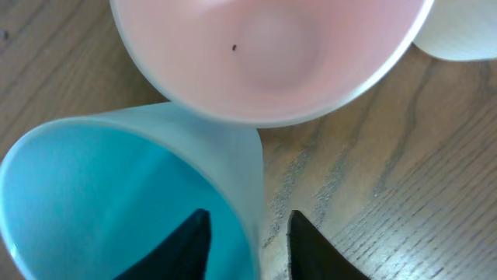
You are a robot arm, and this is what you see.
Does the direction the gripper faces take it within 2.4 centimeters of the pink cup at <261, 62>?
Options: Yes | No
No
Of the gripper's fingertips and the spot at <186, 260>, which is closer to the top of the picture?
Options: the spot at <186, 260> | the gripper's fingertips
the gripper's fingertips
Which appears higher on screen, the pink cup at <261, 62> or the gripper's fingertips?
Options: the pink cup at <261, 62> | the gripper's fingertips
the pink cup at <261, 62>
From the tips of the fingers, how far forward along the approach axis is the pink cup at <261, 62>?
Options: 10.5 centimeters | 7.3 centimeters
7.3 centimeters
